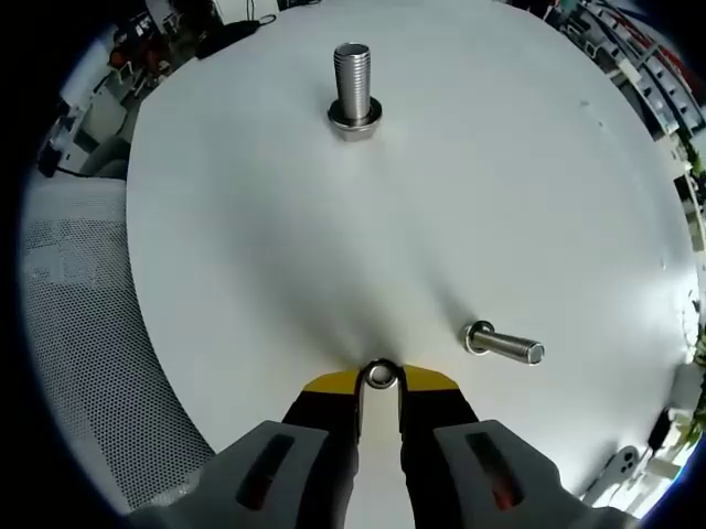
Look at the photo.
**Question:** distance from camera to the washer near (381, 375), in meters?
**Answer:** about 0.118m

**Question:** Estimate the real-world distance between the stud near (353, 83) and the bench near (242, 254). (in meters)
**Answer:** about 0.117m

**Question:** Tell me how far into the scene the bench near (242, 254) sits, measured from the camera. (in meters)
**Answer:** about 0.128m

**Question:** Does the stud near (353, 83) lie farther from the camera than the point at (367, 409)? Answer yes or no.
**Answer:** no

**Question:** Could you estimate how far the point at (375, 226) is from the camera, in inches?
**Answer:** about 5.2in

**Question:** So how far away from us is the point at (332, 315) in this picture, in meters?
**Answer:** about 0.124m

